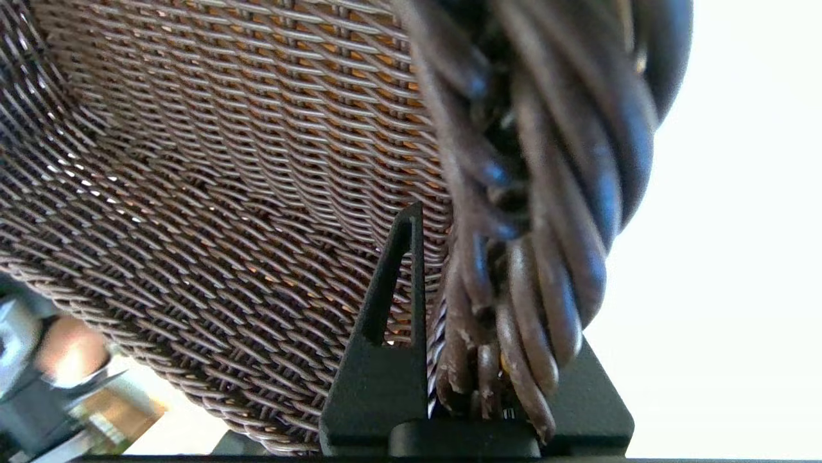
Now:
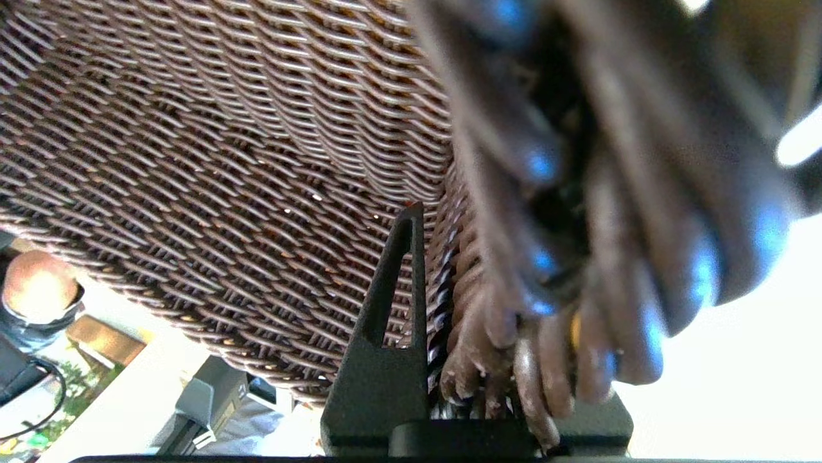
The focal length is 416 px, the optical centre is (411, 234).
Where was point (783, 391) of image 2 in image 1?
out of view
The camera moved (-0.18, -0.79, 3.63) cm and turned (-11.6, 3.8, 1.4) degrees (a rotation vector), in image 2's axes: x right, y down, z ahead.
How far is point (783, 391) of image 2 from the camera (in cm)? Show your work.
In image 1: out of view, so can't triangulate
Estimated depth ≈ 33.7 cm
